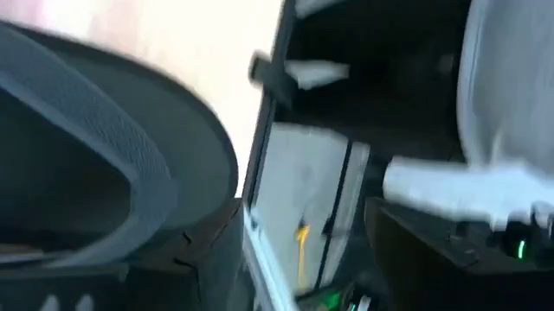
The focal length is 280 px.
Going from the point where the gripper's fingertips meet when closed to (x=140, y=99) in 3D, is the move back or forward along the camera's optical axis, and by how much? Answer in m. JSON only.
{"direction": "forward", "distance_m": 0.051}

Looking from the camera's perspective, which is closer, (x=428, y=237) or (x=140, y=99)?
(x=428, y=237)

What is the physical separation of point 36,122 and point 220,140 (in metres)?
0.102

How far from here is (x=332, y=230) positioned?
198.5 centimetres

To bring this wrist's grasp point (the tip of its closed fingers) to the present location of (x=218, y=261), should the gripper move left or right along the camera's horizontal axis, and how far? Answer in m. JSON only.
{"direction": "left", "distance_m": 0.026}

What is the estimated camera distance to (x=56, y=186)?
14.8cm

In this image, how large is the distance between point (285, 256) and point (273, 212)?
1.109ft

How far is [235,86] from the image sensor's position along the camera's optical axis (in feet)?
0.762

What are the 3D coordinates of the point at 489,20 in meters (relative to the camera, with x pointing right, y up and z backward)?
(0.306, 0.201, -0.403)

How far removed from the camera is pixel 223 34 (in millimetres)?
218

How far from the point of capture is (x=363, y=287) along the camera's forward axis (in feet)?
1.348

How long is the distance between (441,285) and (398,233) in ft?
0.062

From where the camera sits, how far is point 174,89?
0.173 metres

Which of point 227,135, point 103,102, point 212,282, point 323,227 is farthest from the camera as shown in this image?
point 323,227

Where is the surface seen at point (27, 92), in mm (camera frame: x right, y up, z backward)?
(-89, 23, -98)

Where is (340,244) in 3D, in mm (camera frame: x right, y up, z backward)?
(460, -644, -2097)

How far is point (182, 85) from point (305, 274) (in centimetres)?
187.0

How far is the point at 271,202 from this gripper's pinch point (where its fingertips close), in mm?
1397

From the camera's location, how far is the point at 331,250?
2.027 m

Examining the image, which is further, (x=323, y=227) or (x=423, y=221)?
(x=323, y=227)

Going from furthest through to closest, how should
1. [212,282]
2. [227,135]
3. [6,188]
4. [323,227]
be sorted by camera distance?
1. [323,227]
2. [227,135]
3. [6,188]
4. [212,282]

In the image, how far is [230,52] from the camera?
0.738 feet

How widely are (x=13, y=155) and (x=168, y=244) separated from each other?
0.403 ft

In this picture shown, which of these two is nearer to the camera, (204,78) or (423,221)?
(423,221)

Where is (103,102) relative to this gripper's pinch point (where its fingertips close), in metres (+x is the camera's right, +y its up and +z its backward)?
(-0.081, 0.042, -0.002)

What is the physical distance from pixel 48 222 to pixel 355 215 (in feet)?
6.906

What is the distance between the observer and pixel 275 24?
0.839ft
